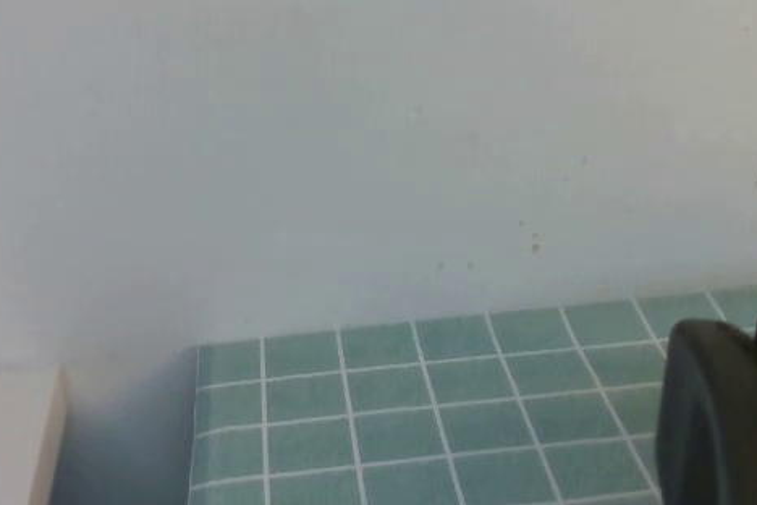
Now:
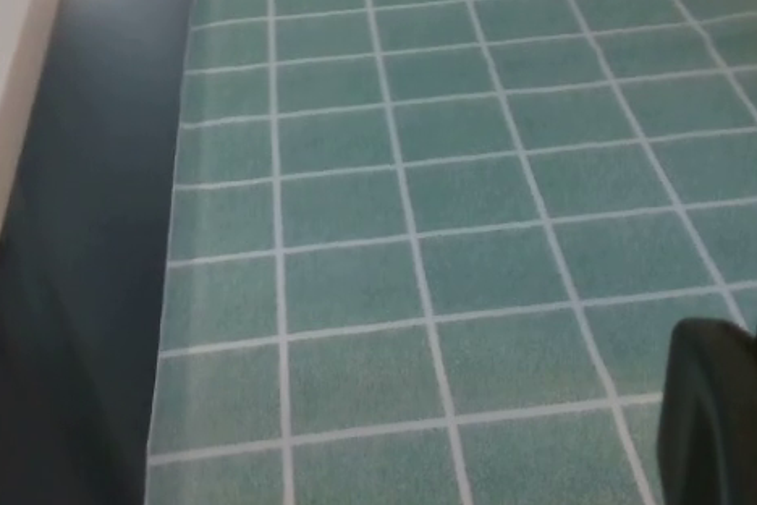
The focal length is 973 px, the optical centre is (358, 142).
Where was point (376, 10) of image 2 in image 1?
[363, 462]
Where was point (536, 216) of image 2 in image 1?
out of view
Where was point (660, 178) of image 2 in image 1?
out of view
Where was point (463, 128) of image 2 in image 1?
out of view
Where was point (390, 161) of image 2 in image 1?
out of view
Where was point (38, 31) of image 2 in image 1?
[43, 474]
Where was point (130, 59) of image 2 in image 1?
[124, 472]
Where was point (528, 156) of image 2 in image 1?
out of view
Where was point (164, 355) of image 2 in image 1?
out of view
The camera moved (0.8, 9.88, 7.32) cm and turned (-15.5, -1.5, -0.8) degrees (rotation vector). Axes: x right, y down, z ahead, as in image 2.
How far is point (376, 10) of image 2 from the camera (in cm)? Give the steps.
Match in image 1: (363, 462)
Lens distortion: small
Corrected for the turn = (363, 462) rotated by (15.5, 1.5, 0.8) degrees = (385, 188)
Disparity in y = 188 - 10 = 178 px
Pixels from centre = 188 - 142 = 46 px
Depth = (focal length × move down - pixels from centre × move ahead) / disparity = (973 × 9.88 - 46 × 7.32) / 178 = (9613.24 - 336.72) / 178 = 9276.52 / 178 = 52.1 cm
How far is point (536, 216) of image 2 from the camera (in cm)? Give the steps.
Match in image 1: out of view, so can't triangulate
Estimated depth ≈ 39.3 cm
